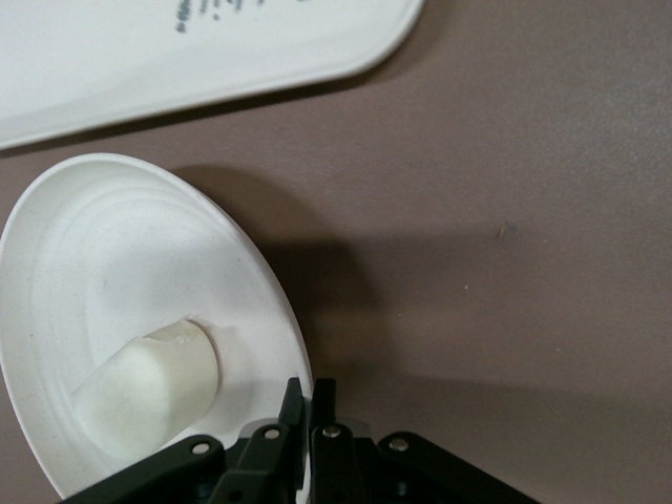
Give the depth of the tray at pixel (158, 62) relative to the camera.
I'd estimate 18.8 centimetres.

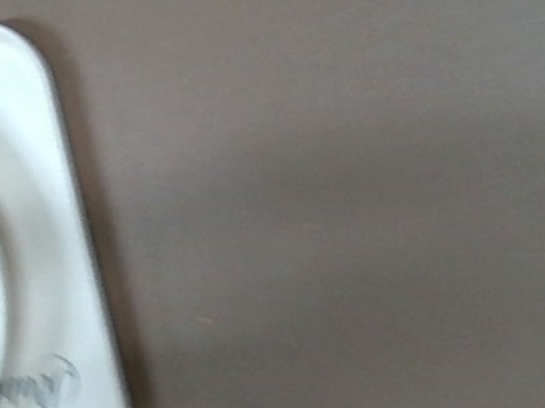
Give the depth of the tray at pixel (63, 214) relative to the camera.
I'd estimate 34.5 centimetres.

